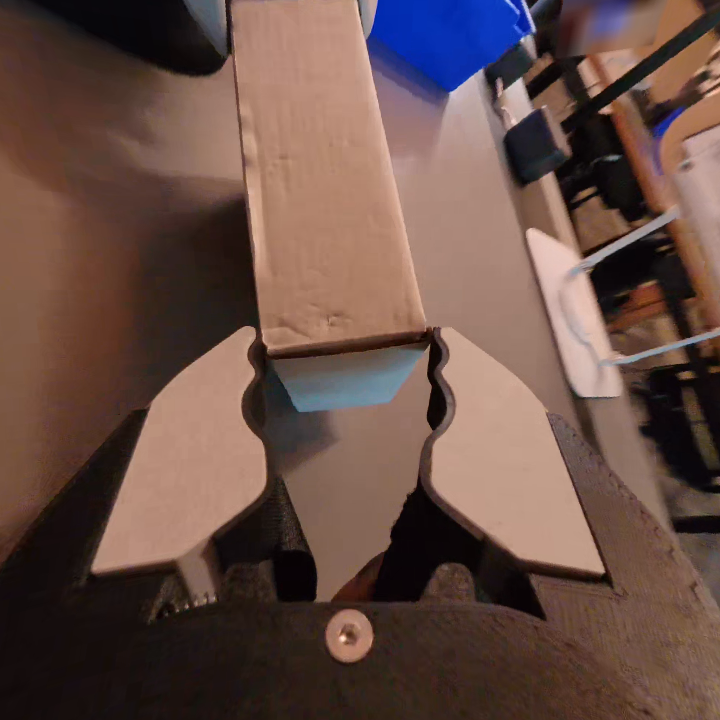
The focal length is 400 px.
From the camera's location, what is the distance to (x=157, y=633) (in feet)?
0.16

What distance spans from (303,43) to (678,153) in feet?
1.57

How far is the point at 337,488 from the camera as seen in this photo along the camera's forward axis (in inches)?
8.85

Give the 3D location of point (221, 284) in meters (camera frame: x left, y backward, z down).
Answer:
(0.075, -0.215, -0.041)

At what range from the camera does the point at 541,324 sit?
0.47 m

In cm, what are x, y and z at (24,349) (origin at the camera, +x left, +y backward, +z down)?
(12.9, -15.1, -0.4)

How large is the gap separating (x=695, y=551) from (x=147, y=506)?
3805 millimetres

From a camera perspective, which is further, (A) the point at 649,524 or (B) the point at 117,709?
(A) the point at 649,524

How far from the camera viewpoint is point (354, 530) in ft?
0.73

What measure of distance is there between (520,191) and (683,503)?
3.38 metres

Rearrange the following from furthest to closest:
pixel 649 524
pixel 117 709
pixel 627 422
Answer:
pixel 627 422 > pixel 649 524 > pixel 117 709

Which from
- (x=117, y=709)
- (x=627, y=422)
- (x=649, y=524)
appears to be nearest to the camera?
(x=117, y=709)

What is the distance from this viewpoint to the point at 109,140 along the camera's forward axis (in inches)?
7.81

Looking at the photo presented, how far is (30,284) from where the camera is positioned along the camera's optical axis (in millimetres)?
158

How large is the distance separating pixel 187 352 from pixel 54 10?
0.19 m

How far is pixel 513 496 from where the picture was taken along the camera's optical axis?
0.07m

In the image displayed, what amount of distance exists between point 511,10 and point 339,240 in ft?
1.45

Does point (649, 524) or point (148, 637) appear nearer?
point (148, 637)

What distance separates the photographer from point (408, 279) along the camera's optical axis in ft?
0.43

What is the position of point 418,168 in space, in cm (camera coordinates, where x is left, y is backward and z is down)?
(-5.6, -39.5, -18.6)

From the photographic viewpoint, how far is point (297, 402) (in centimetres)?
18.3

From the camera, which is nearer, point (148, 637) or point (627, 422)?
point (148, 637)
